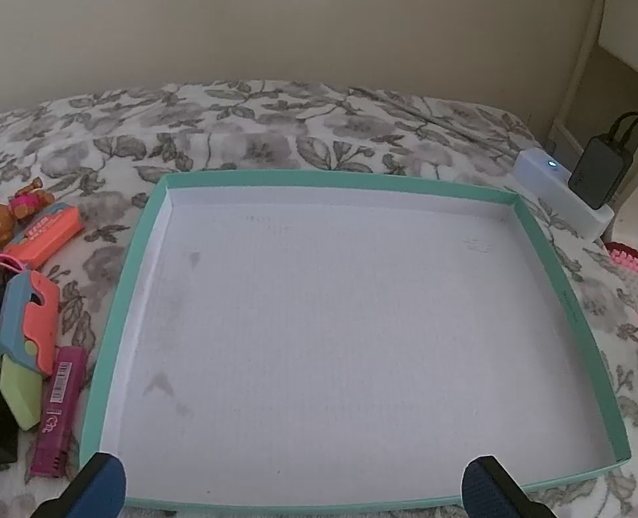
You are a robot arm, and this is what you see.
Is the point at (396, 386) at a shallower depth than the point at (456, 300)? yes
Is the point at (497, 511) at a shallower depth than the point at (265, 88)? yes
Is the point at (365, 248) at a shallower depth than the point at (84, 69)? yes
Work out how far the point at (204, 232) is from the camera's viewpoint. The point at (204, 232) sits about 287 mm away.
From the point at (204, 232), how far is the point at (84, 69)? Roughly 435 mm in a straight line.
